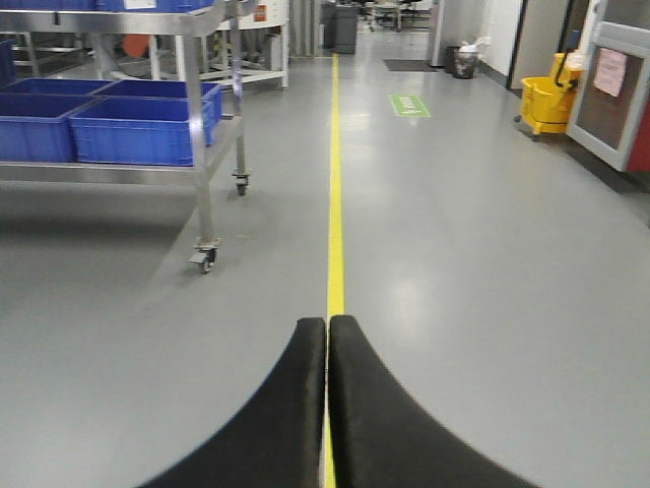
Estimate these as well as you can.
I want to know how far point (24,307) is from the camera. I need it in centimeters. 159.1 centimeters.
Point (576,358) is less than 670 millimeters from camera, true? No.
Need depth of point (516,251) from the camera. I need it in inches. 81.7 inches.
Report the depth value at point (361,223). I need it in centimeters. 228.0 centimeters.
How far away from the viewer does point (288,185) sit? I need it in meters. 2.680 meters.
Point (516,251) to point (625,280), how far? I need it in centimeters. 39.1 centimeters.
